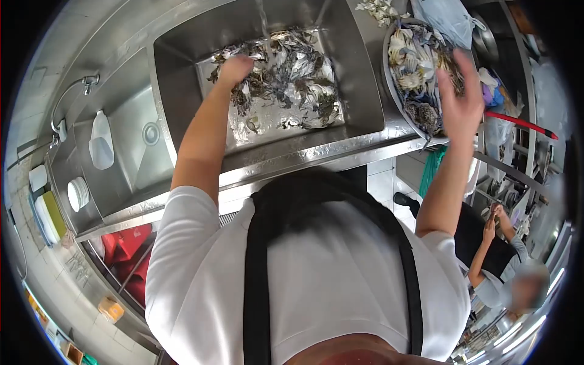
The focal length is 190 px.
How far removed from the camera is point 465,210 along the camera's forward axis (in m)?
0.725

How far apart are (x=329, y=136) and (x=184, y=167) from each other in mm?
667

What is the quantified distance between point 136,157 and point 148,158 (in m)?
0.085

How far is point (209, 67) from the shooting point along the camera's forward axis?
26.63 inches

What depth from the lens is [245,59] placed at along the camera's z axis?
426 mm

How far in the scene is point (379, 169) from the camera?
142.2cm

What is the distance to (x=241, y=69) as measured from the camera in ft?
1.351

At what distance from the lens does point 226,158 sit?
85.7 cm

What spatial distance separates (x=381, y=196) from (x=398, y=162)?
357 mm

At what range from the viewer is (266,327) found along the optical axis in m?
0.124

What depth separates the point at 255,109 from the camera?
0.774 m

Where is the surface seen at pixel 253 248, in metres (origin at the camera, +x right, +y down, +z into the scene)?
(-0.042, 0.070, 0.189)

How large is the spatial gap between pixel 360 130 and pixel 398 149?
358 mm

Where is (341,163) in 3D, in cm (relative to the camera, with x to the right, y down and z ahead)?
(13.2, -5.3, 49.1)

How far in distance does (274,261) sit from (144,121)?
92.2cm

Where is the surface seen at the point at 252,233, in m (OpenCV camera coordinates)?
(-0.046, 0.059, 0.211)

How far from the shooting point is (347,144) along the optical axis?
0.496 m
